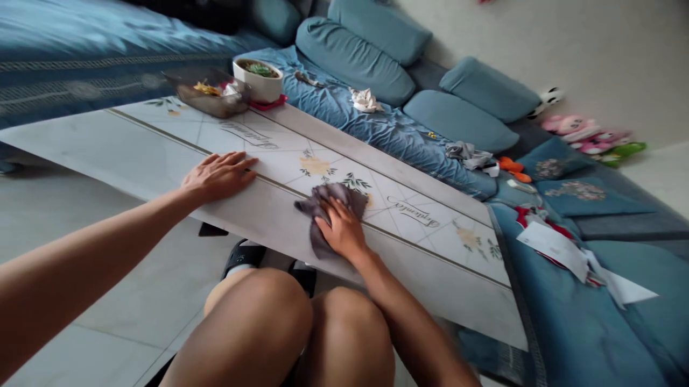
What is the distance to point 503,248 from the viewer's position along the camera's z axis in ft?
2.771

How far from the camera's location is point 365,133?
94.5 centimetres

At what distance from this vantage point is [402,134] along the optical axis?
3.286ft

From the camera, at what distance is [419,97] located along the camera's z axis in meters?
1.207

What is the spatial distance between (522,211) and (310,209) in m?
1.284

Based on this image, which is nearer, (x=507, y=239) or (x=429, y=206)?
(x=429, y=206)

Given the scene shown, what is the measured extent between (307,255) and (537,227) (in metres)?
1.247

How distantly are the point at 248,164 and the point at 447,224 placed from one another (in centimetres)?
66.5

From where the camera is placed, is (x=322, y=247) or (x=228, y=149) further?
(x=228, y=149)

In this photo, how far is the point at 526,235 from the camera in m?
0.861

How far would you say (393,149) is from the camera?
3.141ft

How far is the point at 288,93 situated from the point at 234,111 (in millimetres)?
540

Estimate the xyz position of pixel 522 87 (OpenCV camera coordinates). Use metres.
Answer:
(1.100, -0.822, 0.994)

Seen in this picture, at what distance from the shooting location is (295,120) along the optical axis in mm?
623

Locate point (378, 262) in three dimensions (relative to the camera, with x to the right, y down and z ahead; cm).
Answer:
(8.2, 18.3, 32.8)

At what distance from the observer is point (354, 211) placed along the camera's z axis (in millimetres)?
444

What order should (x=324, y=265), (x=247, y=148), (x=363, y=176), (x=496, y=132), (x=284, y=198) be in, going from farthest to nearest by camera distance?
(x=496, y=132)
(x=363, y=176)
(x=247, y=148)
(x=284, y=198)
(x=324, y=265)

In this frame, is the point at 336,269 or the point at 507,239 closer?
the point at 336,269

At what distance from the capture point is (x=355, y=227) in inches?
14.89

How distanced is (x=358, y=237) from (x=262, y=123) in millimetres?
525

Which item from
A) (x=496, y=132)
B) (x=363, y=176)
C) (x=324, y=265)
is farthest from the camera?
(x=496, y=132)

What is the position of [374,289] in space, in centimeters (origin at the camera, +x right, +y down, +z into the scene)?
(6.9, 23.5, 30.7)

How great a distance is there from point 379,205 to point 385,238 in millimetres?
124
